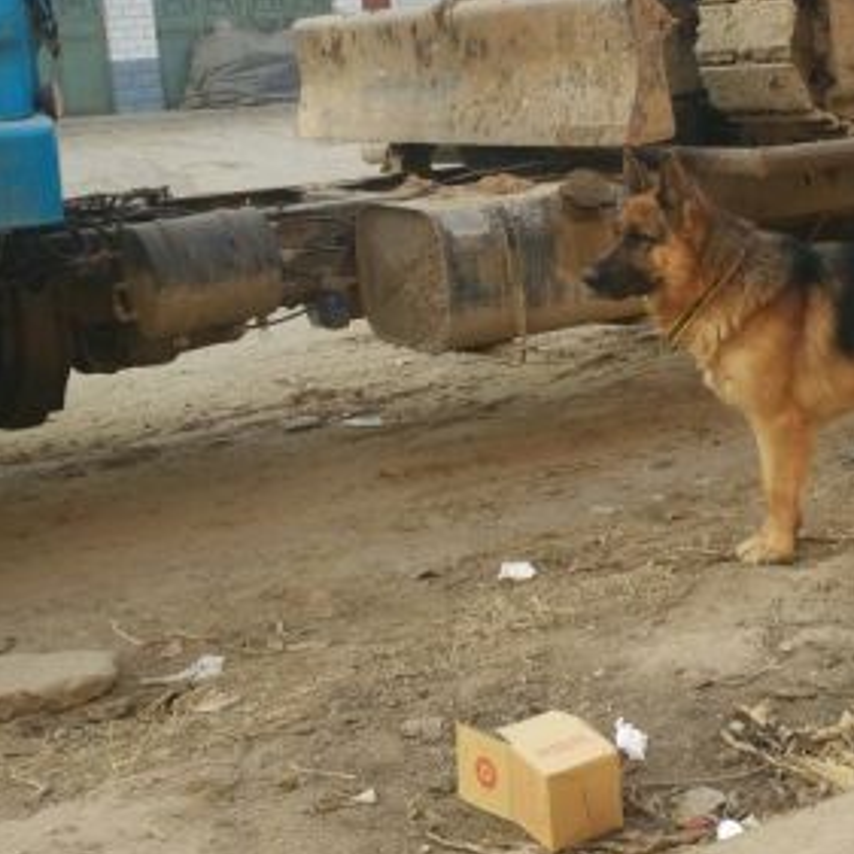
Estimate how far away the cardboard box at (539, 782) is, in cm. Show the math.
Opposite edges: (456, 782), (623, 783)
True size ≈ 32.1 cm
Apparent size = √((623 − 456)² + (783 − 782)²) = 167 px
Focal length ≈ 1840 px
Depth = focal length × true size ÷ apparent size = 1840 × 32.1 ÷ 167 = 353.7 cm
